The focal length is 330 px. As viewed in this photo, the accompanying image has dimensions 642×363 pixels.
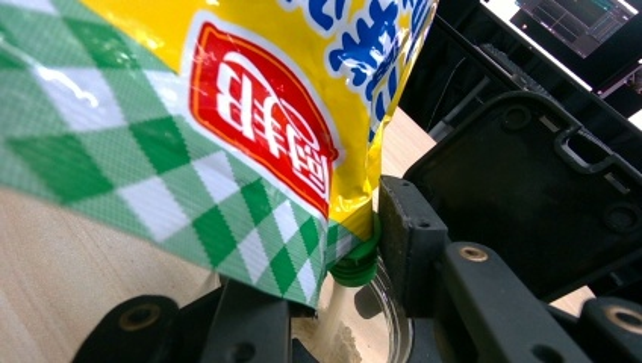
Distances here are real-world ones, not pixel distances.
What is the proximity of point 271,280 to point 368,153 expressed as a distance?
4.3 cm

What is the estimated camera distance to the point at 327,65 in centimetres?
6.9

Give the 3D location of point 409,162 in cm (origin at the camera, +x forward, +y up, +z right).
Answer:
(44.2, 2.5, 12.0)

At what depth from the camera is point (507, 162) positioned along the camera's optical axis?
0.432 ft

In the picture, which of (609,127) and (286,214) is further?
(609,127)

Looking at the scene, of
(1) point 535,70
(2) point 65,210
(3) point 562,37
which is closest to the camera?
(2) point 65,210

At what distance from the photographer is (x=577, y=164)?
11.7cm

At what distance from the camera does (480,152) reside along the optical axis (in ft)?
0.453

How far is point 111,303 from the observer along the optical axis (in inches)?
5.77

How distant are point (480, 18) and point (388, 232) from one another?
1.872 meters

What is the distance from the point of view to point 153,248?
0.570 ft

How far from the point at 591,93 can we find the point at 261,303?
1843 millimetres

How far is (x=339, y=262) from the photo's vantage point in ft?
0.324

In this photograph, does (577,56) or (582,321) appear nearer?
(582,321)

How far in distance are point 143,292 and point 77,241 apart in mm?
39

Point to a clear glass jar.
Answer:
[379,318]

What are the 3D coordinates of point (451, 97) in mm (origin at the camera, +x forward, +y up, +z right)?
(1812, 463, 727)

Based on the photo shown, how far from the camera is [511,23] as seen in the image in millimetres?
1441
